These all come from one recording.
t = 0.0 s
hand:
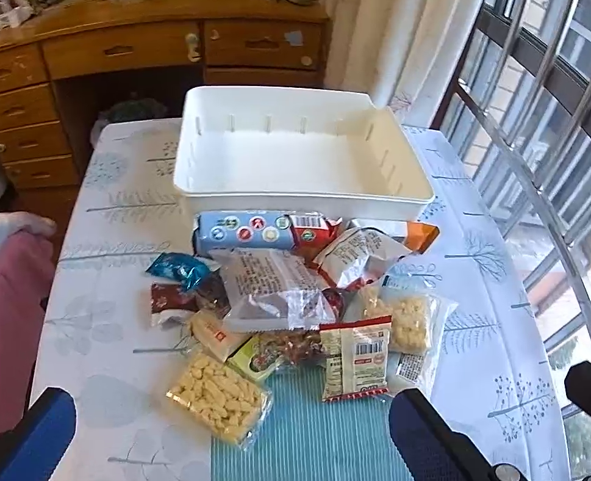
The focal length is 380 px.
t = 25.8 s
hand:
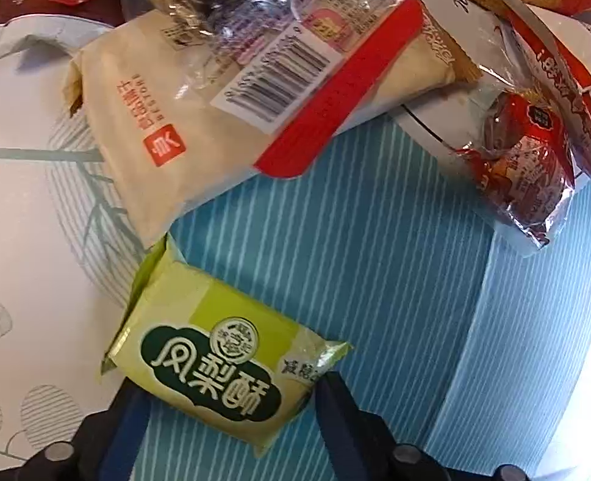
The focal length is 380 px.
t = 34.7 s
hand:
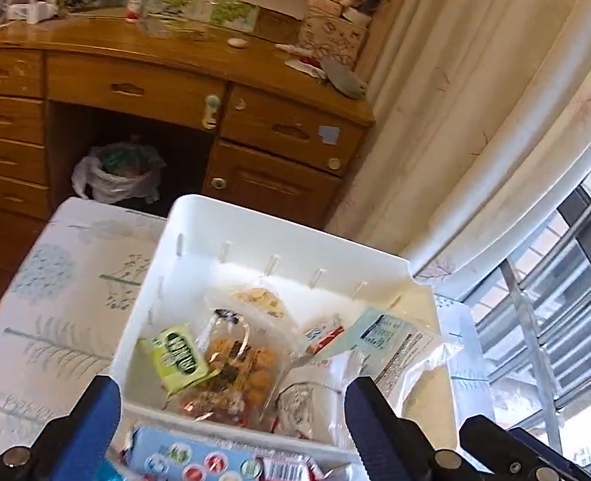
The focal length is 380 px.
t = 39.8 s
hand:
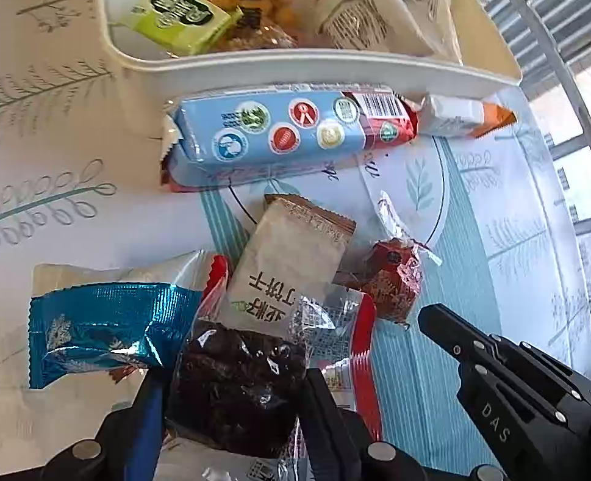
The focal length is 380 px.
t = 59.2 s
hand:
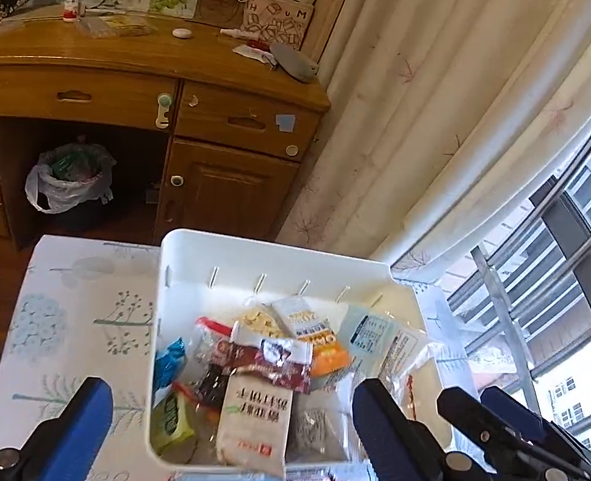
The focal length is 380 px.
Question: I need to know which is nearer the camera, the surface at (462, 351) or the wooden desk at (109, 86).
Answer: The surface at (462, 351)

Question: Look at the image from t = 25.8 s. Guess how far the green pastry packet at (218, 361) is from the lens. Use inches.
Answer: 3.9 inches

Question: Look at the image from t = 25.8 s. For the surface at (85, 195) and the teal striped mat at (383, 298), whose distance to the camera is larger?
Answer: The teal striped mat at (383, 298)

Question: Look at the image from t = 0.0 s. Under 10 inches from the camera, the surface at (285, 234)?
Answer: No

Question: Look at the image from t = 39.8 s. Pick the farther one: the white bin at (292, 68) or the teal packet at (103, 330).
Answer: The white bin

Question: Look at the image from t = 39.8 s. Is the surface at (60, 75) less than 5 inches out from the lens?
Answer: No

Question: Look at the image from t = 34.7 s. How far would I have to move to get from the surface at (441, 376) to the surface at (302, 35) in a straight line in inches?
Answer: 42.3 inches

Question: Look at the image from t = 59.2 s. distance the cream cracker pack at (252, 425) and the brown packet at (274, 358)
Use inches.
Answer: 2.6 inches

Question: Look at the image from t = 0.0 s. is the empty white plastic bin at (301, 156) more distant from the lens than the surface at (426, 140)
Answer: No

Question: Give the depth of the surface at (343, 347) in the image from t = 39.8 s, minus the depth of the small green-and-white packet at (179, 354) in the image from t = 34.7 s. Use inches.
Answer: -6.3 inches

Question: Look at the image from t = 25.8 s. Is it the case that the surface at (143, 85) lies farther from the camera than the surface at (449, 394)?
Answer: No

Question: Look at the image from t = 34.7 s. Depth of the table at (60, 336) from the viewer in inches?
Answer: 12.2 inches

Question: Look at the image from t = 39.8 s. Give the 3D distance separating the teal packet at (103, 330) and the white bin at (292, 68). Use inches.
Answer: 5.9 inches

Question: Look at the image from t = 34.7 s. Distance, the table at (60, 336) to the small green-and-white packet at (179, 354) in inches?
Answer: 5.4 inches

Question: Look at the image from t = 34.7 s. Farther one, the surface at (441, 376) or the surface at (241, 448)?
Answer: The surface at (441, 376)

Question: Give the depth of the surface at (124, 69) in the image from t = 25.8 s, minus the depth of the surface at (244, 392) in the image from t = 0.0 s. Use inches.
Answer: -10.3 inches

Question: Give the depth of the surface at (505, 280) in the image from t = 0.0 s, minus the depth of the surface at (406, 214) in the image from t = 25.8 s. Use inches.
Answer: 15.7 inches

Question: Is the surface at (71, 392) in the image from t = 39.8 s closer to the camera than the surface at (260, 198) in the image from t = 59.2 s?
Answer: Yes

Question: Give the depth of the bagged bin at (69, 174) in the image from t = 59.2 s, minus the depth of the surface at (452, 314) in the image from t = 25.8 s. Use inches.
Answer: 36.4 inches

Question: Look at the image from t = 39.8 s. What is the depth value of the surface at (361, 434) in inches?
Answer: 3.2 inches

